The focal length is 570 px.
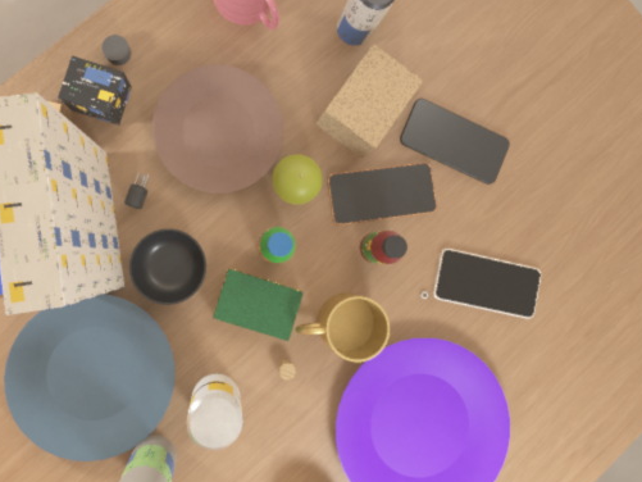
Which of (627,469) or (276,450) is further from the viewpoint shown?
(627,469)

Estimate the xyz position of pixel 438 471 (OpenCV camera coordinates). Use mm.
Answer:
(169, 331, 842)

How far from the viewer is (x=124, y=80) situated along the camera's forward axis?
0.735 m

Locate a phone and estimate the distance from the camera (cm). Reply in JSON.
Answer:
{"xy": [487, 283], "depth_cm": 85.7}

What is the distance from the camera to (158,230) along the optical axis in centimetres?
75.5

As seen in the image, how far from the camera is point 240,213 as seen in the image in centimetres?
80.5

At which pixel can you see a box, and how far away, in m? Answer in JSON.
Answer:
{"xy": [95, 90], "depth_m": 0.710}

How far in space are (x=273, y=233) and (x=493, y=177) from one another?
0.361 meters

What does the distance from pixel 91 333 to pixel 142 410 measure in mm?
125

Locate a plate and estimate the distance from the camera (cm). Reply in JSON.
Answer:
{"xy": [90, 378], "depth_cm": 76.2}

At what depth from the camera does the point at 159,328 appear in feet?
2.492

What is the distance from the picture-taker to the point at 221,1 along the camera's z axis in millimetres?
766

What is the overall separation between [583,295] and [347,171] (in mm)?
409

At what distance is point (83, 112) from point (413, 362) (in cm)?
58.0

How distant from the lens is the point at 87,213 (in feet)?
2.012

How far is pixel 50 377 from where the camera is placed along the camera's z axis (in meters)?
0.753

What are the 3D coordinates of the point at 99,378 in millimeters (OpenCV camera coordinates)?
(-302, 187, 764)

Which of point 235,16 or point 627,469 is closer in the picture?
point 235,16

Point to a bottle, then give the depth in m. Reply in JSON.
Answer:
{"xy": [276, 245], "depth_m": 0.699}

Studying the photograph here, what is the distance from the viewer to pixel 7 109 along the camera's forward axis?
0.477m
